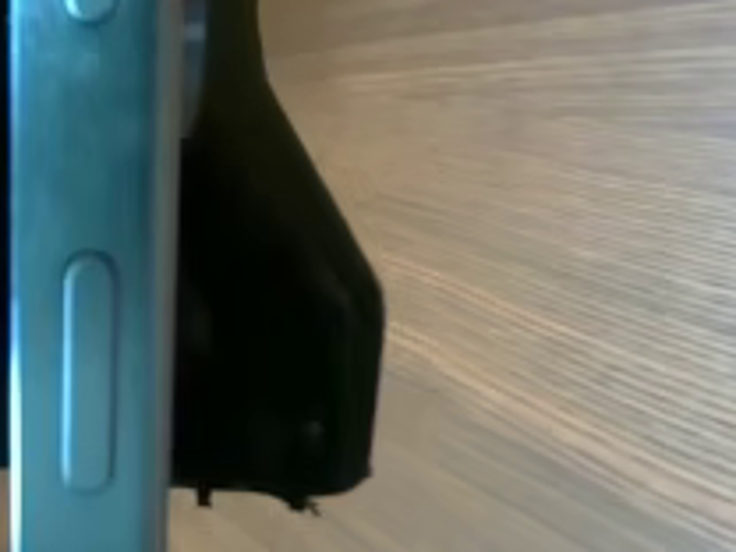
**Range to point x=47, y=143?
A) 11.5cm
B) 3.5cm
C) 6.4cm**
C

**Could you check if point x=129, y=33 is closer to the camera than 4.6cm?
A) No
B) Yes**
A

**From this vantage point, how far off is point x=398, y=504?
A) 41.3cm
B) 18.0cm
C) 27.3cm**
A

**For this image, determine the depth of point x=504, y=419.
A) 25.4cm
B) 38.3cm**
B

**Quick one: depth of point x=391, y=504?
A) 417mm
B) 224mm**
A

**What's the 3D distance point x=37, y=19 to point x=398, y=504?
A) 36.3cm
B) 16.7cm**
A

